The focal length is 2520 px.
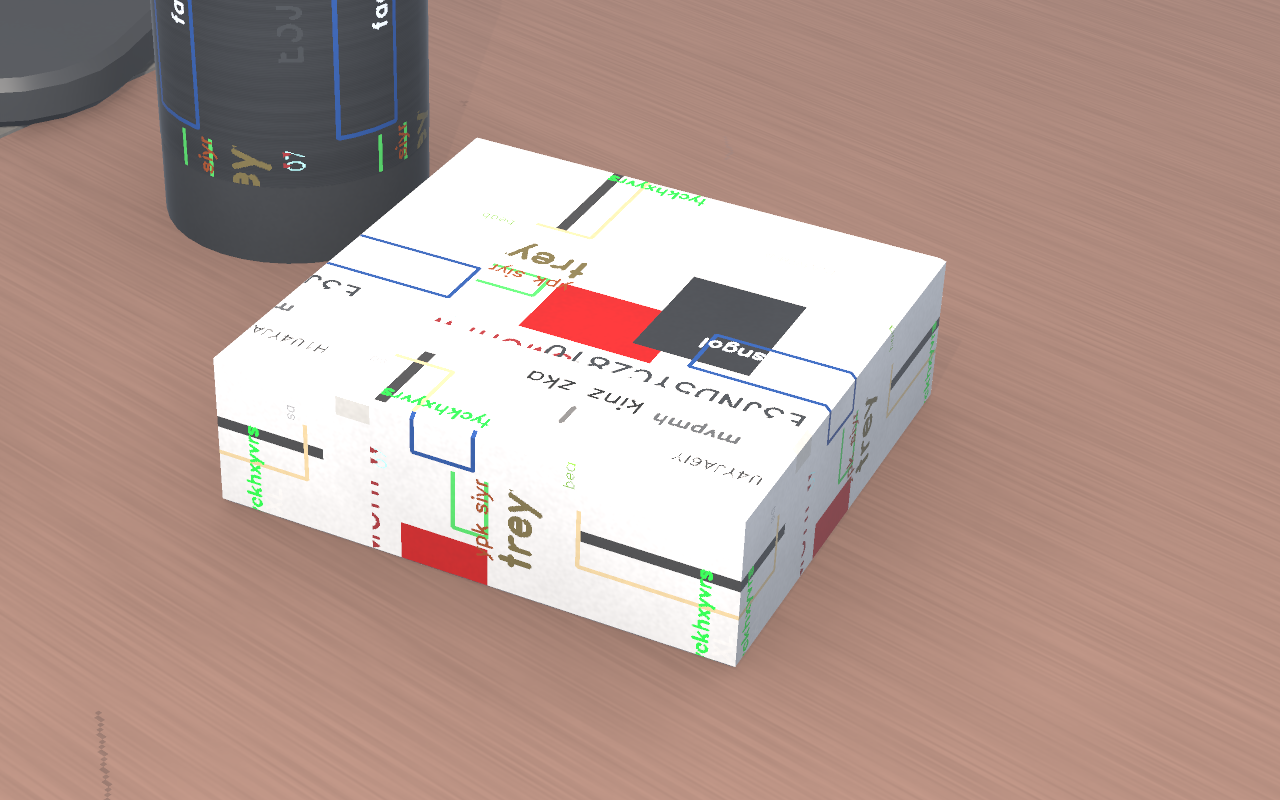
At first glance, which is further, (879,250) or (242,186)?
(242,186)

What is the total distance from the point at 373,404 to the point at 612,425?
3.4 centimetres

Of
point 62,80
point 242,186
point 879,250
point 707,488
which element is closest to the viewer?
point 707,488

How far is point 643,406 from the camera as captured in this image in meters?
0.356

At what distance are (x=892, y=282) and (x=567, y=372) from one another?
0.057 meters

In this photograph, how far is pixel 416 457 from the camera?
355mm

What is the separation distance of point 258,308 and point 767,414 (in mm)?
109

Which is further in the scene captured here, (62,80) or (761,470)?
(62,80)

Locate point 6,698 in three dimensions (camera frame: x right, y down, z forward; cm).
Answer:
(-8.5, 4.0, 33.9)

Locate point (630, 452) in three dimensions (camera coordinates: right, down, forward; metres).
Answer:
(-0.001, 0.007, 0.346)

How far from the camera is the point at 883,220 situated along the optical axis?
0.457 metres

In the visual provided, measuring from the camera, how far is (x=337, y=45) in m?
0.417

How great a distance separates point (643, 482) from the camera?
340mm

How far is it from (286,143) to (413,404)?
0.286 feet

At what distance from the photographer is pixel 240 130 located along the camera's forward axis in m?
0.424

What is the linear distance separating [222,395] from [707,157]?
0.139 m

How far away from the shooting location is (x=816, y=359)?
368 millimetres

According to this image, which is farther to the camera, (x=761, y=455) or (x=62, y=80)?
(x=62, y=80)

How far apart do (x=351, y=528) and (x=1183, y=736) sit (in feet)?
0.399

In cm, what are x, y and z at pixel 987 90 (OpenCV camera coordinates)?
(6.9, -6.2, 50.3)

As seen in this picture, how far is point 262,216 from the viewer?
43.2 centimetres

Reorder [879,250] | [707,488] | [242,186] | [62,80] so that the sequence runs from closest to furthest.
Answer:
[707,488] → [879,250] → [242,186] → [62,80]

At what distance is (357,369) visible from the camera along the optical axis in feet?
1.184
